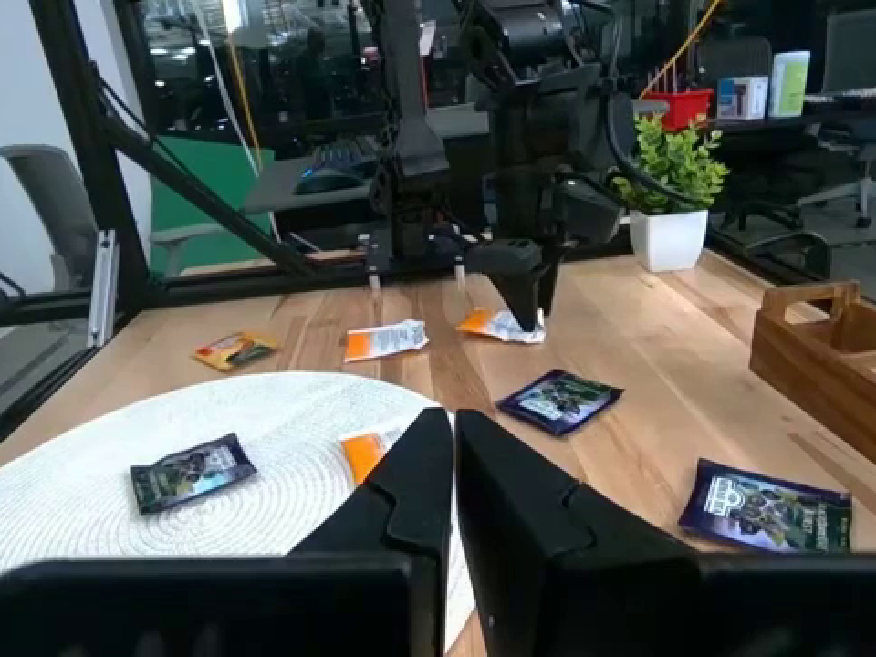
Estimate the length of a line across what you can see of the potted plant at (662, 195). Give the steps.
Physical size ≈ 15.1 cm
Edges: (640, 263), (685, 128)
Size in the image = √((685 - 640)² + (263 - 128)²) = 142 px
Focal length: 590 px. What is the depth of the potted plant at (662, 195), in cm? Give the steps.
Distance from the camera = focal length · physical size / size in the image = 590 · 15.1 / 142 = 62.7 cm
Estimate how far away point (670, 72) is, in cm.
261.8
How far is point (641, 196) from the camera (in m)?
0.649
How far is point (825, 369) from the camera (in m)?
0.370
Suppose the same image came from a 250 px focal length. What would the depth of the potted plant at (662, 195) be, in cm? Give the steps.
Distance from the camera = focal length · physical size / size in the image = 250 · 15.1 / 142 = 26.6 cm
